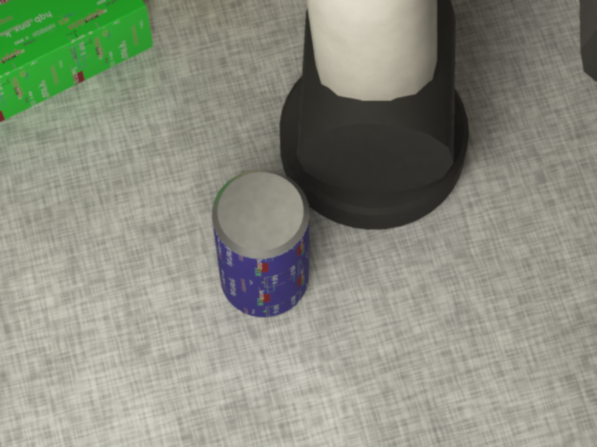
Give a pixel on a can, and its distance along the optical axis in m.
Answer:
[262,242], 1.037 m

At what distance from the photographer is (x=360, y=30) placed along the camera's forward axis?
96.4 cm

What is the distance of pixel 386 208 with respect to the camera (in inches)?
45.02

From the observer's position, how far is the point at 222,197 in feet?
3.448

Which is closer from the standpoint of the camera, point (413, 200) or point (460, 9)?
point (413, 200)

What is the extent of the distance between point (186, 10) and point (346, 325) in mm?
298

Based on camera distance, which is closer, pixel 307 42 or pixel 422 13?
pixel 422 13

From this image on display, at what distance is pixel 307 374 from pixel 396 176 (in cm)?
15.7

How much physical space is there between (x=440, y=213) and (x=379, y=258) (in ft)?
0.196

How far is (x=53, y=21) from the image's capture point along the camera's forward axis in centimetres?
117.7

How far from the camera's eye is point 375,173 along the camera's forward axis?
43.69 inches

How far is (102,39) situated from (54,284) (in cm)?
19.2

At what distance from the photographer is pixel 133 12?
1.181m

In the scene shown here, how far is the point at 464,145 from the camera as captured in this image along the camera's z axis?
1.165 metres

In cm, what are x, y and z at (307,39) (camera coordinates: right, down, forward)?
(0.7, -13.2, 111.2)

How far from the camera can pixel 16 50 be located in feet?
3.829

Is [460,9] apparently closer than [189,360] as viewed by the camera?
No

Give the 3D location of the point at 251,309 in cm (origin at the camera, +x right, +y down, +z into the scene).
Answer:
(-3.4, 6.3, 112.9)
